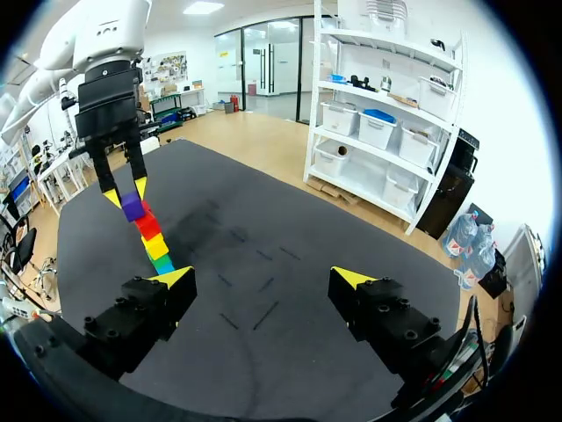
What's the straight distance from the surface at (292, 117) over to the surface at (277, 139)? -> about 3.7 ft
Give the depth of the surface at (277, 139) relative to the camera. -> about 8.5 ft
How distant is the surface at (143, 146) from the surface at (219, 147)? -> about 3.6 ft
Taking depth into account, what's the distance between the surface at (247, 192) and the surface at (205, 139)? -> about 8.3 ft
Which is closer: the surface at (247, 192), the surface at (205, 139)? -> the surface at (247, 192)
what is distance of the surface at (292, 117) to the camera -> about 10.9 ft
